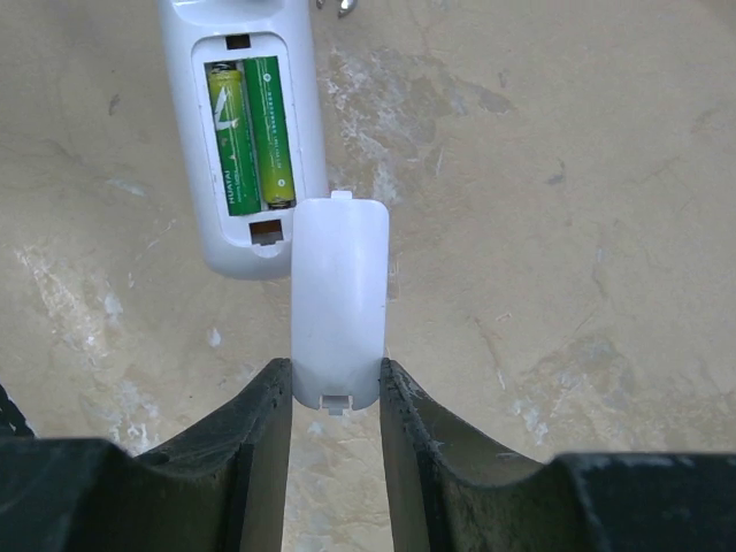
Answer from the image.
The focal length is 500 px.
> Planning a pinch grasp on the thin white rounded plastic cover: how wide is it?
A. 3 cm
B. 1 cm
A.
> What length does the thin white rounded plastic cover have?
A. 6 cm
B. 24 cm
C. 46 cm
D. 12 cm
A.
